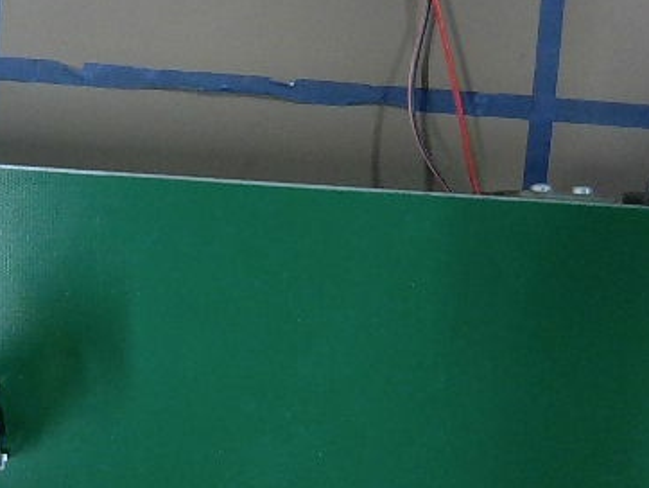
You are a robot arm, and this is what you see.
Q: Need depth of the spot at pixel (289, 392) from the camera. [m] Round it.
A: 0.29 m from the camera.
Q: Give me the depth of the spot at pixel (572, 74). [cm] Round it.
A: About 36 cm.
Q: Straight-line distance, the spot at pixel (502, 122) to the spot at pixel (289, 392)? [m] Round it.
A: 0.15 m
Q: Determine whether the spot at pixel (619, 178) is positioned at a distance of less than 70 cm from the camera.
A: yes
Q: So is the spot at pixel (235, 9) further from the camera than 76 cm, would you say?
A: no
